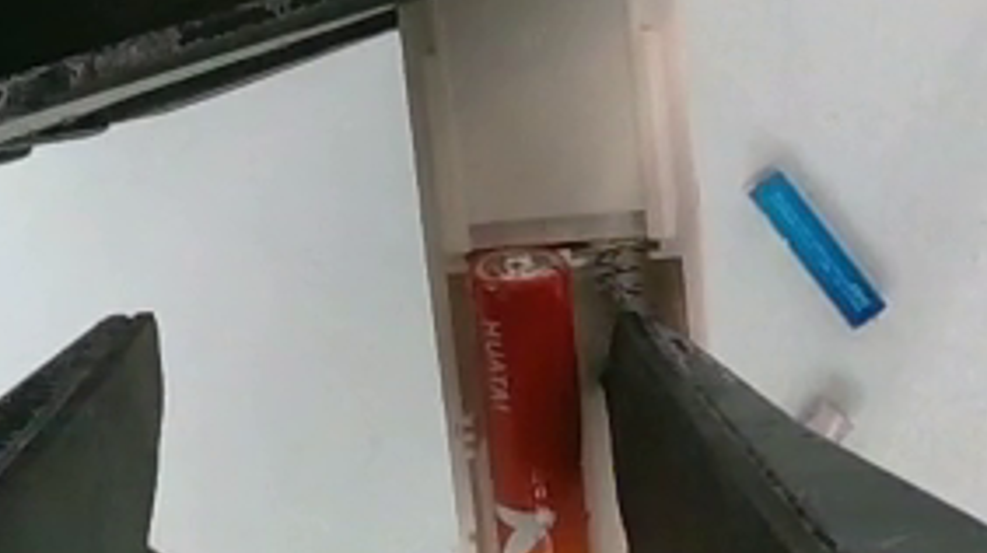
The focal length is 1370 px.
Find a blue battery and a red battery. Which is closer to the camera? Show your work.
Blue battery: at (792, 218), depth ≈ 34.2 cm
Red battery: at (523, 288), depth ≈ 14.2 cm
Comparison: 14.2 < 34.2
Closer: red battery
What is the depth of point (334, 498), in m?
0.370
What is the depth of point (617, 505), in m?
0.152
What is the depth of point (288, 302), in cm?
37.9
